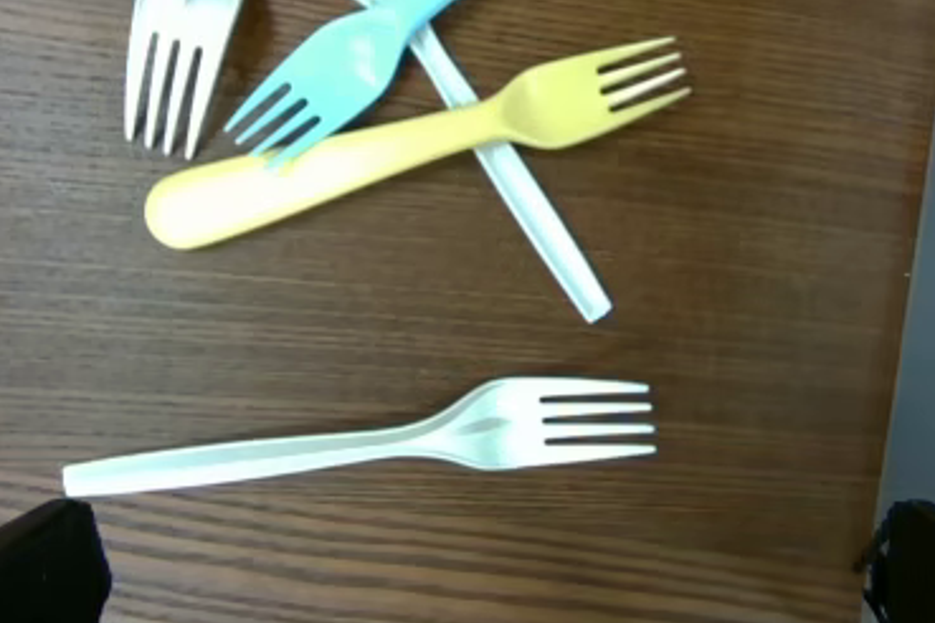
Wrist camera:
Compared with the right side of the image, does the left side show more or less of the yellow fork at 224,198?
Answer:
more
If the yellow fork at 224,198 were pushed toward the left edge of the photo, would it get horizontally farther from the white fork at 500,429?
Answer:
yes
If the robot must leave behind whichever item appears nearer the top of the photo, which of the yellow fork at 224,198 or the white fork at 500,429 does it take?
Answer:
the white fork
